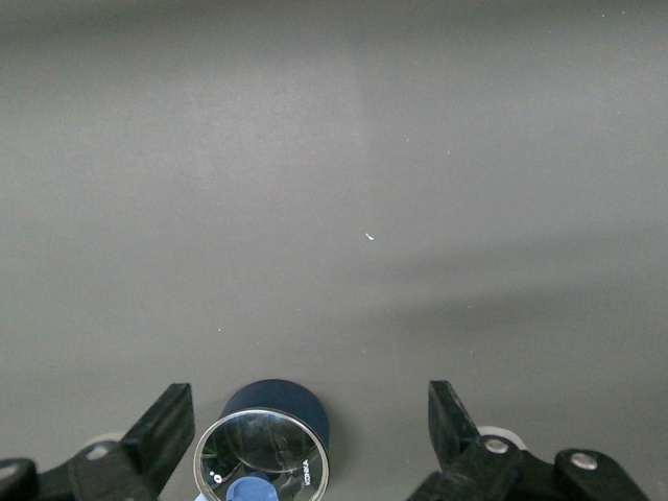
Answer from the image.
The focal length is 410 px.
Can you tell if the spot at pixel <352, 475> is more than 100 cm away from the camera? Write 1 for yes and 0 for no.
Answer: 0
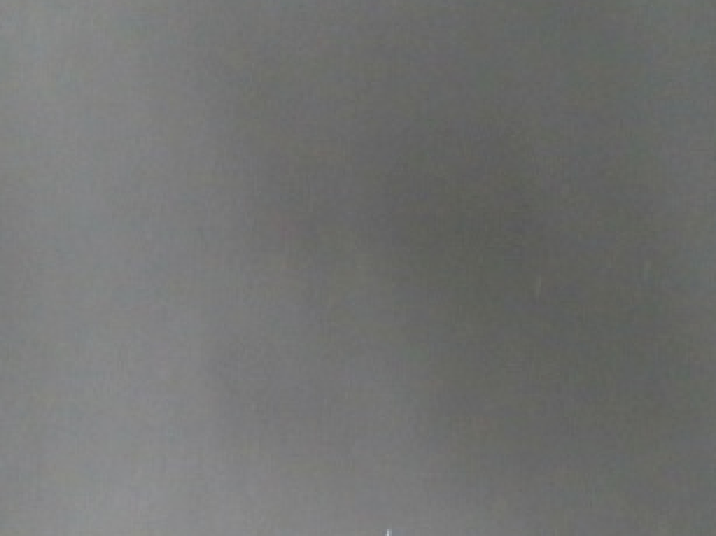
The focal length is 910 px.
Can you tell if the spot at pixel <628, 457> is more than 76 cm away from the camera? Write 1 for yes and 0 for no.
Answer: 0
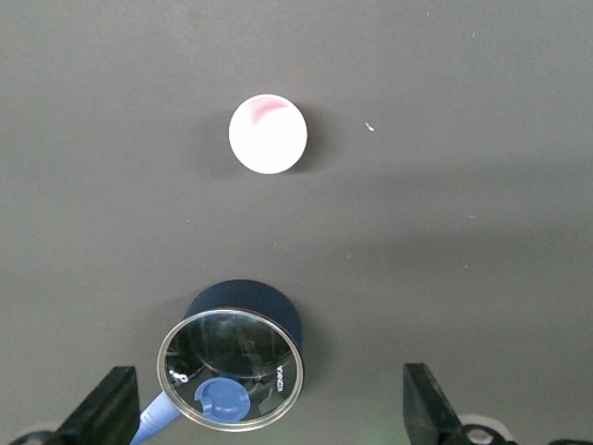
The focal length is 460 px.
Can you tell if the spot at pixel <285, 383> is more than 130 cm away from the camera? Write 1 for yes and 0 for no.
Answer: 0
